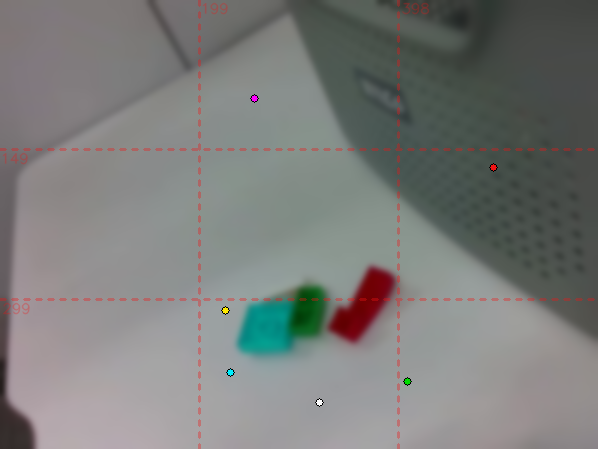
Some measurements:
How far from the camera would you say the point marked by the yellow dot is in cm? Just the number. 38.9
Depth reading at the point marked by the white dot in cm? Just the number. 31.1
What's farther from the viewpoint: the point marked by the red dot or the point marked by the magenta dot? point marked by the magenta dot
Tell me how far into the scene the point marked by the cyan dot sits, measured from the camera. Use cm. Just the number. 35.0
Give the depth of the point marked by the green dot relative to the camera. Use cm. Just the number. 29.8
